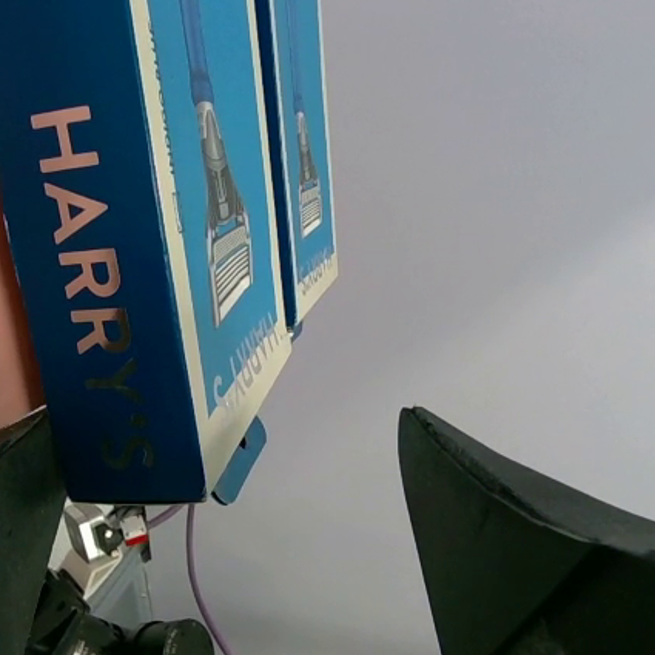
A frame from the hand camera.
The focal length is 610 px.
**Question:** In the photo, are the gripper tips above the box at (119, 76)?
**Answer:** no

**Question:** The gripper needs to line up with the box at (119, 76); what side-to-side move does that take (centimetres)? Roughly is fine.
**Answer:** left: 2 centimetres

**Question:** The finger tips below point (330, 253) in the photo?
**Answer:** yes

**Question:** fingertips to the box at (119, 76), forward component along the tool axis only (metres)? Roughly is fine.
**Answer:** 0.03 metres

